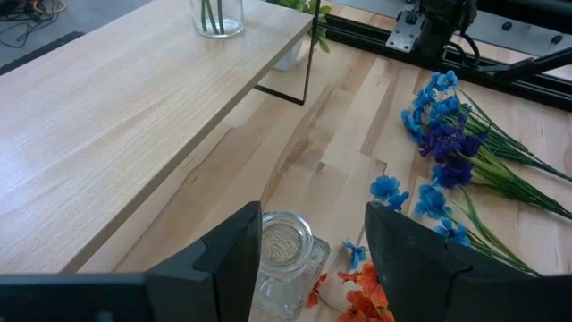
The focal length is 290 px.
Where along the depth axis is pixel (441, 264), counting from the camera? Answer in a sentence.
The depth of pixel (441, 264) is 6.2 cm.
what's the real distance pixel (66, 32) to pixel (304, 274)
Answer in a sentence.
A straight line from pixel (66, 32) to pixel (304, 274) would be 274.0 cm long.
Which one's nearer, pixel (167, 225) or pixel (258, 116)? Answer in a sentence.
In the depth comparison of pixel (167, 225) and pixel (258, 116), the closer one is pixel (167, 225).
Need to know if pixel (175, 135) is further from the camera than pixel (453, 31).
no
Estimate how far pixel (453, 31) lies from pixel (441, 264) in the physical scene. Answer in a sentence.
Going straight from pixel (441, 264) to pixel (453, 31) covers 58.9 cm.
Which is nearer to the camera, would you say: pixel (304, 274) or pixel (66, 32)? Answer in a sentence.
Looking at pixel (304, 274) and pixel (66, 32), what sits nearer the lens is pixel (304, 274).
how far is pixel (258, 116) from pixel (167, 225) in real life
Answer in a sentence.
The straight-line distance between pixel (167, 225) and pixel (258, 116) is 21.1 cm.
